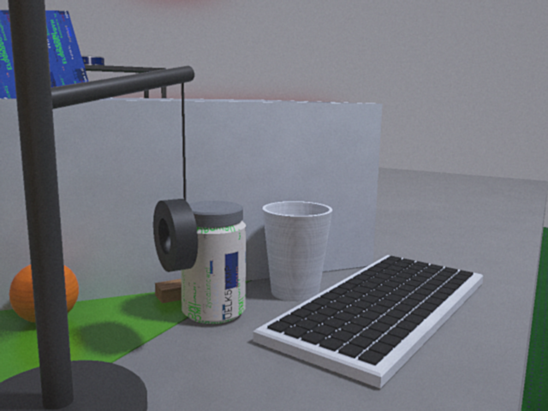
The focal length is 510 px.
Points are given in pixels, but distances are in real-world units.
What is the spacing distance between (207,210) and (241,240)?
4.5 cm

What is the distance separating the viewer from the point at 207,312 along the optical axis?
0.51 meters

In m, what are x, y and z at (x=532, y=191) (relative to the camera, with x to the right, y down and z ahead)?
(0.667, -0.037, 1.321)

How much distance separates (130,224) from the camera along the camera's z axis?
0.57 meters

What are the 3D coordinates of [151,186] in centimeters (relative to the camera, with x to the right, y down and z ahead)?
(-13.8, -2.2, 57.4)

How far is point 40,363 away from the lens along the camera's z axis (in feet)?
1.13

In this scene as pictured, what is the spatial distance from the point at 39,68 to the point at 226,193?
321 millimetres

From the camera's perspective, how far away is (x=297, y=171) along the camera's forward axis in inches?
25.11

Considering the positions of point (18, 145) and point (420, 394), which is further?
point (18, 145)

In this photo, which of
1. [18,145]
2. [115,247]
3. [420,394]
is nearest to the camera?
[420,394]

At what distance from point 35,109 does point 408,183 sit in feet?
3.99

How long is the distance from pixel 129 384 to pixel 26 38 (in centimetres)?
24.9

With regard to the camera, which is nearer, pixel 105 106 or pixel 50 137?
pixel 50 137

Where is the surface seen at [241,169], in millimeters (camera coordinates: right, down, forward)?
(-38, -42, 610)

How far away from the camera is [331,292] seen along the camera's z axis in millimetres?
569

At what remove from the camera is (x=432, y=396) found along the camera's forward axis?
402 mm

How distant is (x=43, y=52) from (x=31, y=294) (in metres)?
0.27

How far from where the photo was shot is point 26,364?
17.14 inches

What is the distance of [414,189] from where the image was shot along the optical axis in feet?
4.32

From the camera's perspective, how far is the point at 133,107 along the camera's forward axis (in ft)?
1.81

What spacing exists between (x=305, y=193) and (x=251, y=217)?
77mm

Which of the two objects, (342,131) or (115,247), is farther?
(342,131)

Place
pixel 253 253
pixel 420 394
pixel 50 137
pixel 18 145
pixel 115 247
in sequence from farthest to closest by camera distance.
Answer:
pixel 253 253
pixel 115 247
pixel 18 145
pixel 420 394
pixel 50 137
